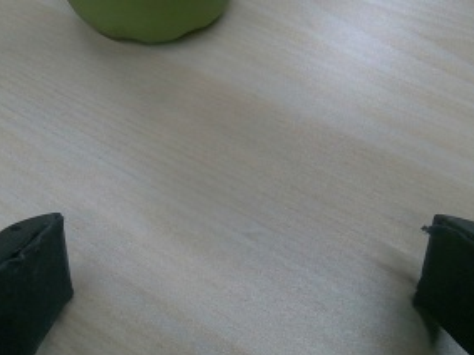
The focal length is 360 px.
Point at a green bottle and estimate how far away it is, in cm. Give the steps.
Location: (149, 20)
Edge pixels: (86, 21), (213, 21)
Size in the image = 213 − 86 = 127 px
Real size ≈ 4.7 cm
Distance = focal length × real size ÷ size in the image = 360 × 4.7 ÷ 127 = 13.3 cm
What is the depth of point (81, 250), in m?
0.104
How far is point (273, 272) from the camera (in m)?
0.102
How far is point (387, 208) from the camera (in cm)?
11.1
